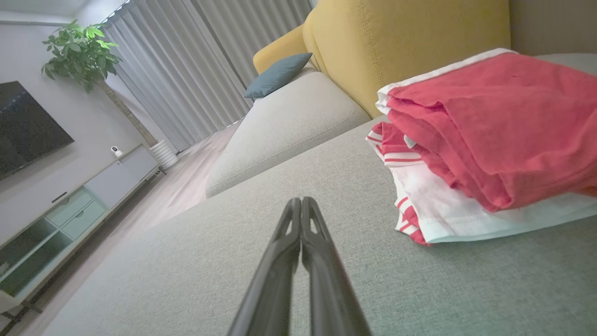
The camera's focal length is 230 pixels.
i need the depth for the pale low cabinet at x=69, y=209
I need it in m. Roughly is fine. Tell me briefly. Estimated at 1.9 m.
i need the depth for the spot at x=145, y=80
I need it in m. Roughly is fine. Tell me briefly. Estimated at 3.5 m.
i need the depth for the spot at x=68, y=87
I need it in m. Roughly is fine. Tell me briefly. Estimated at 2.6 m.
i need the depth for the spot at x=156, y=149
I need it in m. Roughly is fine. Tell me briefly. Estimated at 3.1 m.
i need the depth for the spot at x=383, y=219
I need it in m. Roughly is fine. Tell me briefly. Estimated at 0.2 m.
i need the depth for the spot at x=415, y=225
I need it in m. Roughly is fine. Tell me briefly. Estimated at 0.2 m.
